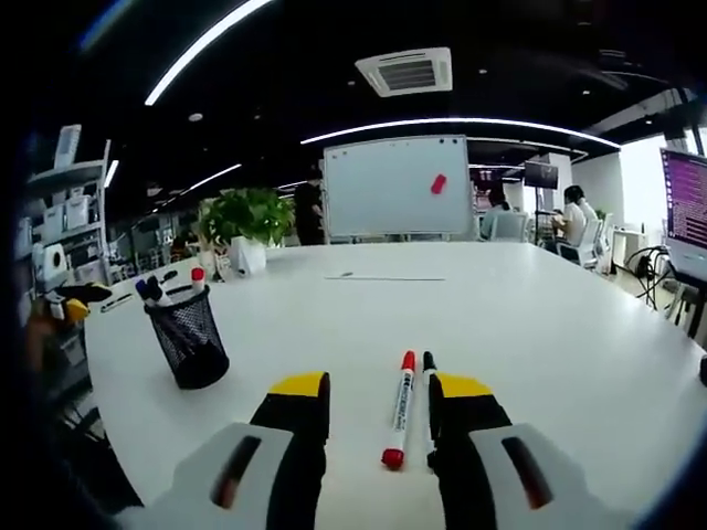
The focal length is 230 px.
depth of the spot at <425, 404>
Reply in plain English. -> Around 171 mm.
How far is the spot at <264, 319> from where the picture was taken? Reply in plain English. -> It's 363 mm away.
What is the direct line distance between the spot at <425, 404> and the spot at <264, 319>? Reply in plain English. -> About 299 mm.
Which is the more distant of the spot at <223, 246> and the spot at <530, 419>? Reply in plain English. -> I think the spot at <223, 246>.
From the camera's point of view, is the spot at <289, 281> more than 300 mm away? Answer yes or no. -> Yes.
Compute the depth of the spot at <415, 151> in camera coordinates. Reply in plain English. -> I'd say 1227 mm.
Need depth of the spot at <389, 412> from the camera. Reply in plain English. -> I'd say 168 mm.
